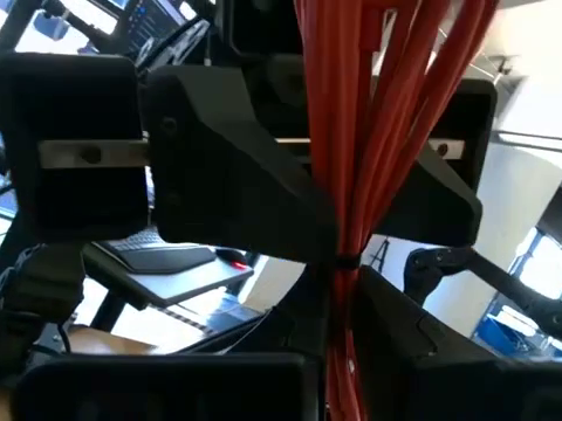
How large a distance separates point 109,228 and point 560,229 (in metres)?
5.749

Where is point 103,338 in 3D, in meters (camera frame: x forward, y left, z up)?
(0.663, 0.304, -0.221)

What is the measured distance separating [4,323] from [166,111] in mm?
485

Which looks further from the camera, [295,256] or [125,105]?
[125,105]

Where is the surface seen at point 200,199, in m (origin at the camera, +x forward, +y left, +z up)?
(0.118, 0.025, 0.003)

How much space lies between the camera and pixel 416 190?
0.101m

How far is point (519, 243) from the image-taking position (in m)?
3.036

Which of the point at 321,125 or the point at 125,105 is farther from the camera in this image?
the point at 125,105

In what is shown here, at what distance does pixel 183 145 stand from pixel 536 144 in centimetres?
327.1

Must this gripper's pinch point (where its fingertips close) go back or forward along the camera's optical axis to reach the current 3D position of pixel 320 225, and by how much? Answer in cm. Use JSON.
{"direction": "back", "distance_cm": 3.0}

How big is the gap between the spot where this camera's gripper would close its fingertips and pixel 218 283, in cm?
97.6

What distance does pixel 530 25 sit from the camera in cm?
269.3

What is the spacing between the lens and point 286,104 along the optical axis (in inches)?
6.20

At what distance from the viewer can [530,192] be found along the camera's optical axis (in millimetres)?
2989

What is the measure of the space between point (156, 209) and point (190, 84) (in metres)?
0.045

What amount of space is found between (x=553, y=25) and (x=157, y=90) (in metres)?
3.370

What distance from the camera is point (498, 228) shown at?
121.55 inches

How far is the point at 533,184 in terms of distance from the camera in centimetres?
298.5

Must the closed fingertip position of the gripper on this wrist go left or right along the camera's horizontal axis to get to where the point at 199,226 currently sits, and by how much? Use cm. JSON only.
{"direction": "left", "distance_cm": 4.2}

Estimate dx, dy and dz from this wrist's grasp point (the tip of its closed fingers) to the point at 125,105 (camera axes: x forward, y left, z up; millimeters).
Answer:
(23, 69, 56)

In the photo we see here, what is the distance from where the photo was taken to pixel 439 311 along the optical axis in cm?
330.1

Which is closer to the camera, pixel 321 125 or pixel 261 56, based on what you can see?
pixel 321 125

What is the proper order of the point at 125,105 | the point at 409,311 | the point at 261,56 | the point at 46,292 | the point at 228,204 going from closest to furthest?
the point at 409,311
the point at 228,204
the point at 125,105
the point at 261,56
the point at 46,292

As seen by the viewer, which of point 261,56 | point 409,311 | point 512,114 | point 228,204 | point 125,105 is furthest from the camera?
point 512,114

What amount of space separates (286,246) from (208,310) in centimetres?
313.8

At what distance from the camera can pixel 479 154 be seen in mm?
172

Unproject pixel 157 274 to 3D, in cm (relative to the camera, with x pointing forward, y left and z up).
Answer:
(87.4, 27.9, -14.5)
